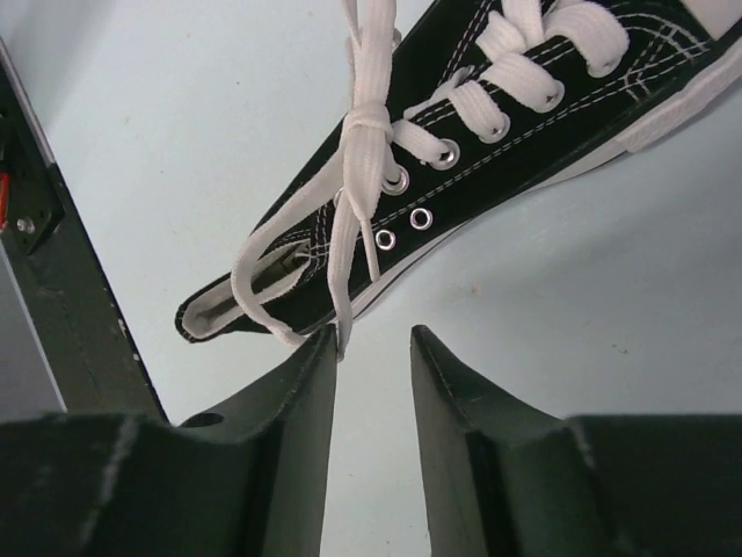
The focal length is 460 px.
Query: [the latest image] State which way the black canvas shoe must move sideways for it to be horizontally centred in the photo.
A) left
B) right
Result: A
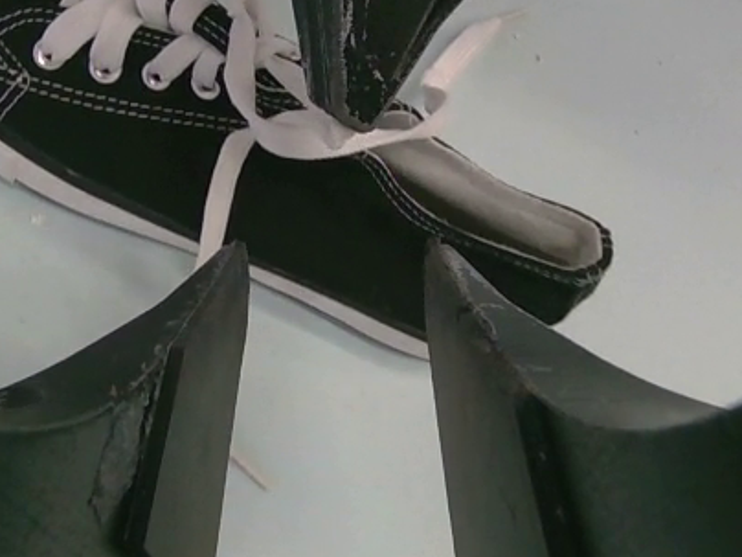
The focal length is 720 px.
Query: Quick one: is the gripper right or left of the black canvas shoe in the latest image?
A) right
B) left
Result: A
